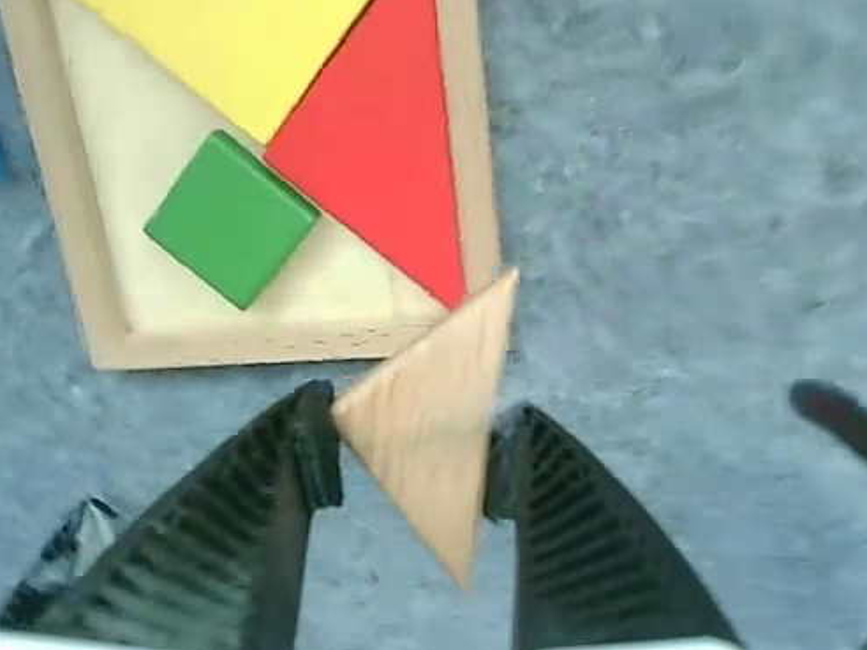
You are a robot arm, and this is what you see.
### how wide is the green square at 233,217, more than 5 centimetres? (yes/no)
No.

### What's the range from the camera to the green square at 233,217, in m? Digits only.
0.211

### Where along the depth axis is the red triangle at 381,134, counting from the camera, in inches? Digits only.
7.9

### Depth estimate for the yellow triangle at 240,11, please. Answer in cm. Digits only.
19.7

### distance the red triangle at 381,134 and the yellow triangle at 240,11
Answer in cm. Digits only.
4.6

